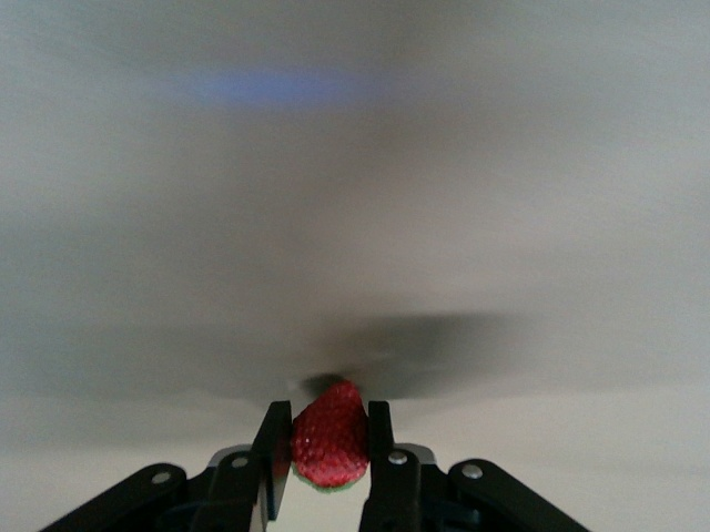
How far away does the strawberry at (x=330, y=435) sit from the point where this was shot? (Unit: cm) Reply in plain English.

The strawberry at (x=330, y=435) has a depth from the camera of 14.4 cm.

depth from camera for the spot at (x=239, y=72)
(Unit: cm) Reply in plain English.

The photo places the spot at (x=239, y=72) at a depth of 9.8 cm.

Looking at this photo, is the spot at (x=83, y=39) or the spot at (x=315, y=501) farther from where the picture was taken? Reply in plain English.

Checking the spot at (x=83, y=39) against the spot at (x=315, y=501), the farther from the camera turns out to be the spot at (x=315, y=501).

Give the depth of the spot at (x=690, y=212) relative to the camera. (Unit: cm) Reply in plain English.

The z-distance from the camera to the spot at (x=690, y=212) is 11.1 cm.

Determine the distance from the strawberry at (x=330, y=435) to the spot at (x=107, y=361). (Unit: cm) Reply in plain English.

The real-world distance between the strawberry at (x=330, y=435) and the spot at (x=107, y=361) is approximately 9.2 cm.

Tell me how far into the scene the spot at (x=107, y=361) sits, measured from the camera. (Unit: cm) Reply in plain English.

Measured from the camera, the spot at (x=107, y=361) is 16.5 cm away.

